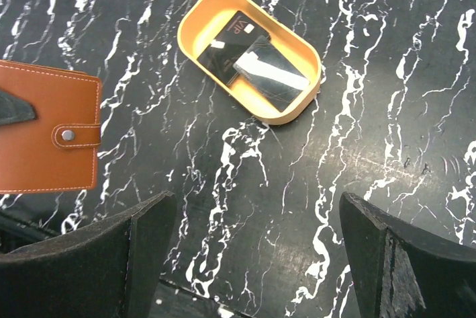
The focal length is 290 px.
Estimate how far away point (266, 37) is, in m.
0.363
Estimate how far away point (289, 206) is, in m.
0.357
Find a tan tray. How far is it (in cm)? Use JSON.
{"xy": [205, 20], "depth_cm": 38.8}
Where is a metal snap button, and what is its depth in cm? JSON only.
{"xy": [68, 134], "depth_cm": 24.7}
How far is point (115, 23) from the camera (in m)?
0.442
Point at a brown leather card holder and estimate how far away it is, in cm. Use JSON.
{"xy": [42, 148], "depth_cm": 24.0}
